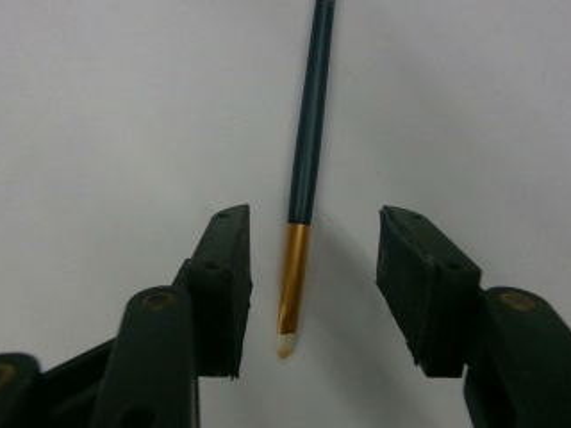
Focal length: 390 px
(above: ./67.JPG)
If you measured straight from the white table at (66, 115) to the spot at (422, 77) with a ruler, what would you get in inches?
approx. 4.6 inches
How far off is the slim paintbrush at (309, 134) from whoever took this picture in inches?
approx. 4.9 inches
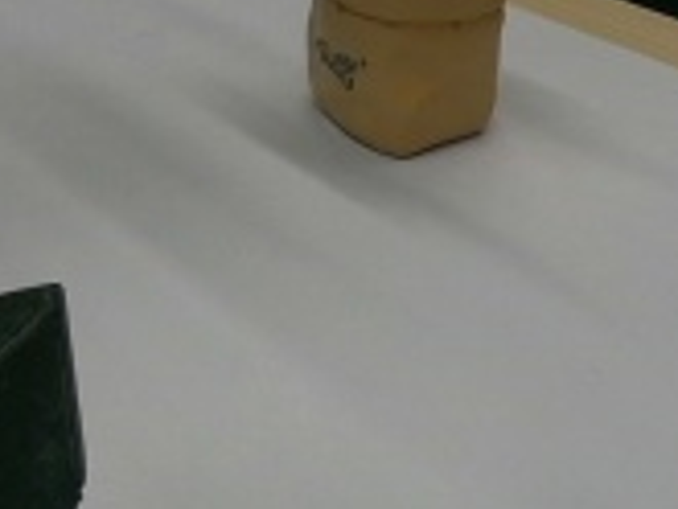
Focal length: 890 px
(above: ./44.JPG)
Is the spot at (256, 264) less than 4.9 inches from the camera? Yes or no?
no
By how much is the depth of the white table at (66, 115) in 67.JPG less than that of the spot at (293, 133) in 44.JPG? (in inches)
9.8 inches
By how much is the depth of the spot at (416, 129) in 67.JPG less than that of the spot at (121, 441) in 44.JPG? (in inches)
4.6 inches
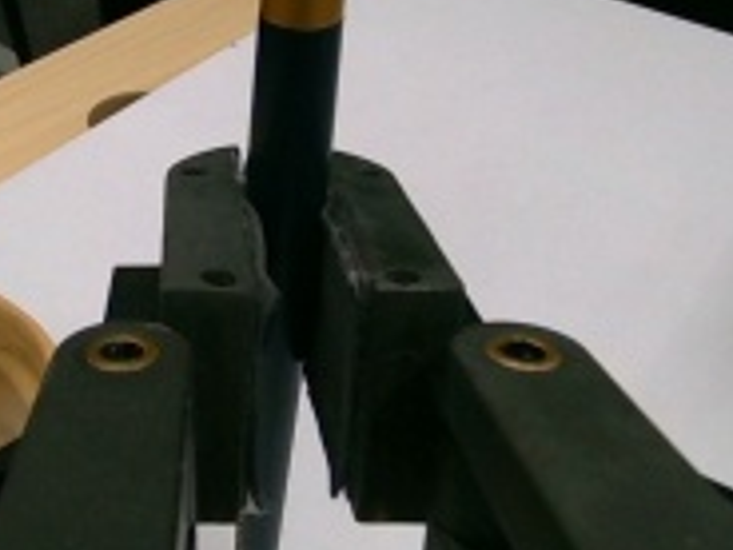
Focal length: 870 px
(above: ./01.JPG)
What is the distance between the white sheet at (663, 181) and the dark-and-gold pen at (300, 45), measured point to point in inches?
approx. 13.5 inches
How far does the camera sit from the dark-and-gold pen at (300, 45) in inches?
approx. 3.2 inches
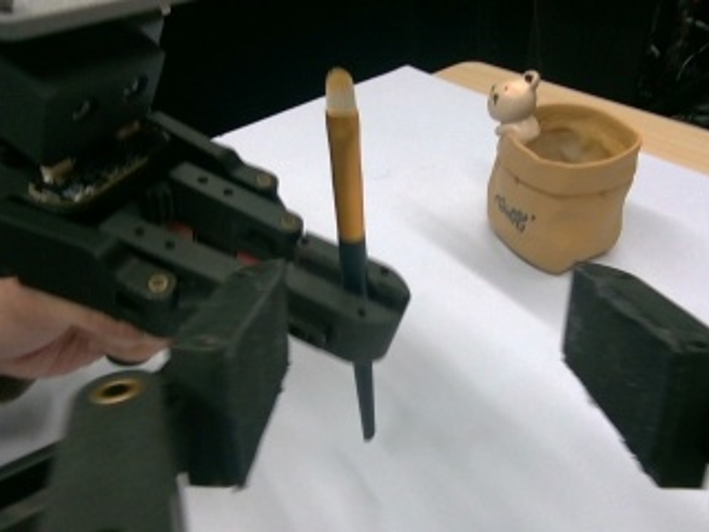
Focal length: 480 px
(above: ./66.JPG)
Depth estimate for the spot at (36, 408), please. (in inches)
approx. 10.8 inches
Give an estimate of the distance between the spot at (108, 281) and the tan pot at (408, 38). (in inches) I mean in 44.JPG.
approx. 5.3 inches
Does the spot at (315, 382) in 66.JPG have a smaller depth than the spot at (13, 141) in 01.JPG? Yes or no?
yes
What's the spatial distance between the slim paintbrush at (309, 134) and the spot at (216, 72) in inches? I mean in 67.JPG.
approx. 1.5 inches
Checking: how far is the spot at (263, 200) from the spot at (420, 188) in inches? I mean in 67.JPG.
approx. 2.0 inches
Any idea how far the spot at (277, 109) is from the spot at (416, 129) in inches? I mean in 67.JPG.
approx. 1.8 inches
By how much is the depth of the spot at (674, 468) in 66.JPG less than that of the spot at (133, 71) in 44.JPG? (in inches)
13.9 inches
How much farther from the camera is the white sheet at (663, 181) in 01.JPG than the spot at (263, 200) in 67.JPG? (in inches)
10.7 inches
